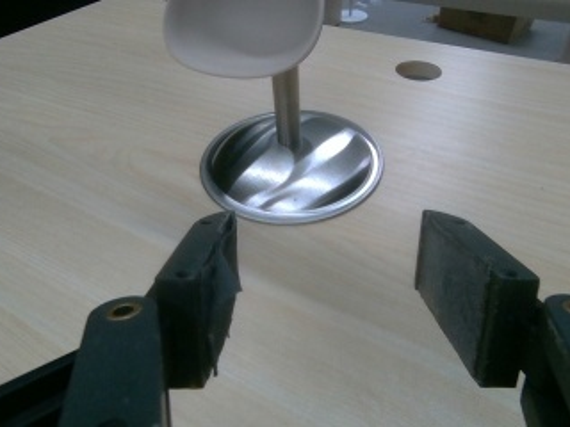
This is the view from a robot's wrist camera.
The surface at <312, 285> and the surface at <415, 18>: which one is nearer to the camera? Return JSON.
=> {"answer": "surface at <312, 285>"}
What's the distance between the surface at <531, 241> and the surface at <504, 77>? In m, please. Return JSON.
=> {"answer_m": 0.235}
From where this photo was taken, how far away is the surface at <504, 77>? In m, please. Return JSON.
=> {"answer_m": 0.405}
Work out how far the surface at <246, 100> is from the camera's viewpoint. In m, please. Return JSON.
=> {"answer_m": 0.396}
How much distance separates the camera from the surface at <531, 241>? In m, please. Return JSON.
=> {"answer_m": 0.251}
